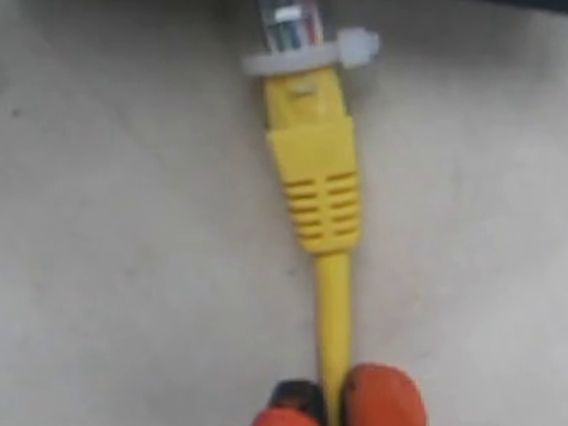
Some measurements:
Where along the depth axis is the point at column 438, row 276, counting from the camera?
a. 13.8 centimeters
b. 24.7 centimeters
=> a
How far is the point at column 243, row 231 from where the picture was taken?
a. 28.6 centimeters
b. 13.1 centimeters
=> b
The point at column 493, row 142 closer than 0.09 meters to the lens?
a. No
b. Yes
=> a
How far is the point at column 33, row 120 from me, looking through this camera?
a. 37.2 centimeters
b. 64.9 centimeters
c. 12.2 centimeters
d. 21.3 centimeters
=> c
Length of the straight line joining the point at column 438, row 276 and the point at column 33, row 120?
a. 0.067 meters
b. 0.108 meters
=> a
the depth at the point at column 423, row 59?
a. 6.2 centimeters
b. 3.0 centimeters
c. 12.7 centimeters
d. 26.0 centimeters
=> c
